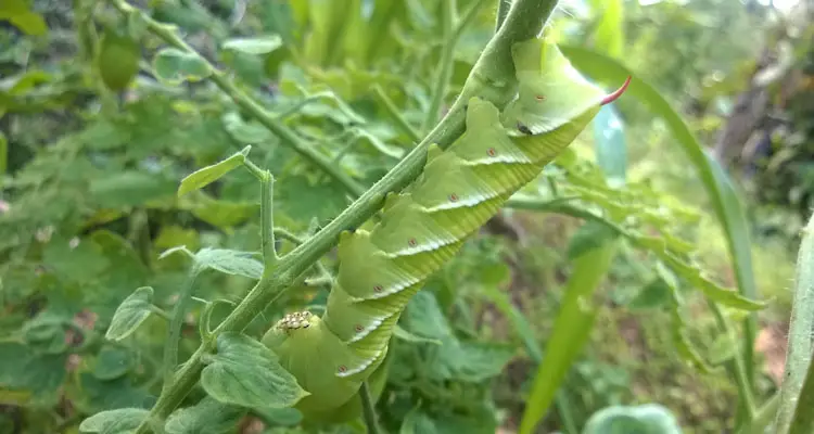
* **the small green leaf at (249, 375) width estimate:** 1.1 cm
* **farther from lens, the blade of grass at (704, 171) or the small green leaf at (249, 375):** The blade of grass
